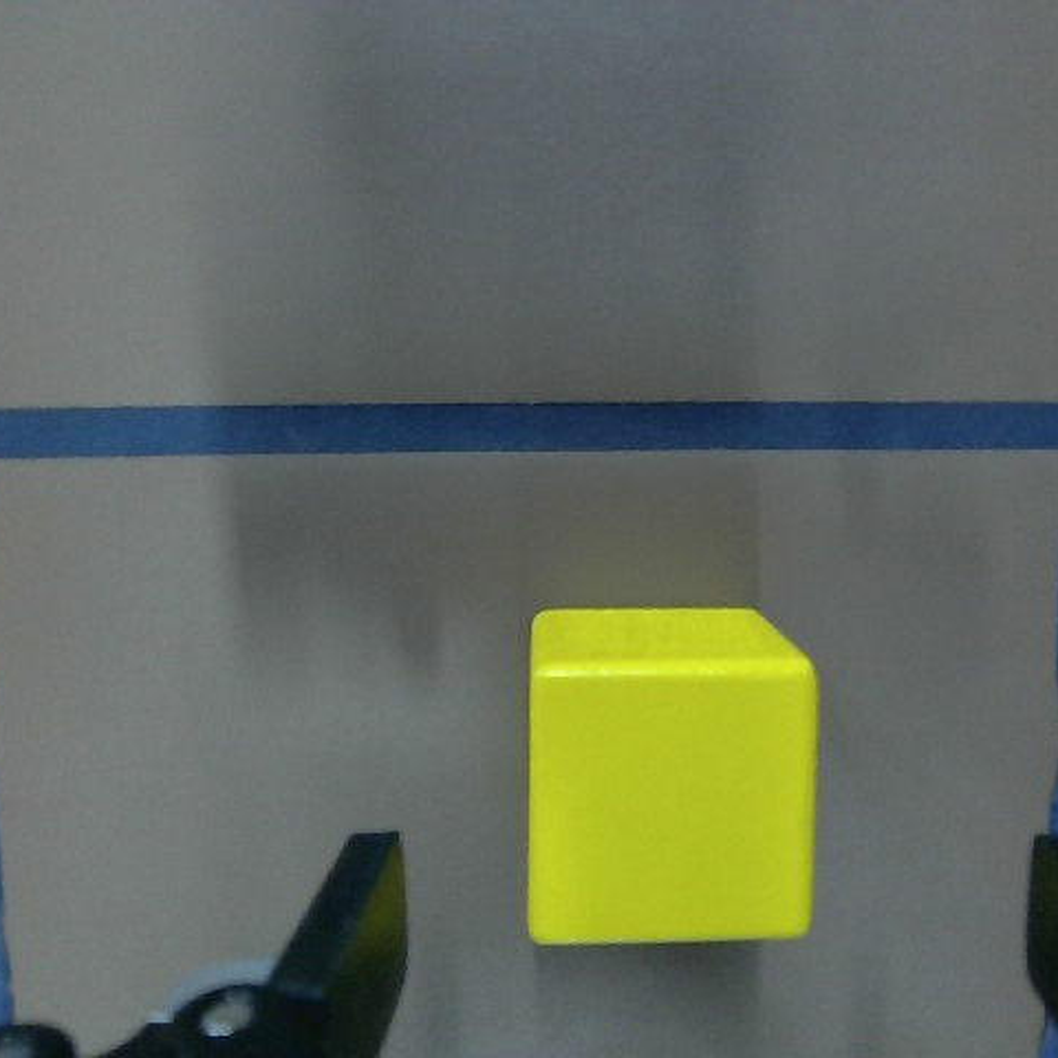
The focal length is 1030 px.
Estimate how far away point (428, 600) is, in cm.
22.3
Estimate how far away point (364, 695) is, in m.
0.225
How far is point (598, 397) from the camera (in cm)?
22.1
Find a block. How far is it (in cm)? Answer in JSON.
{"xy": [675, 717], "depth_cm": 17.7}
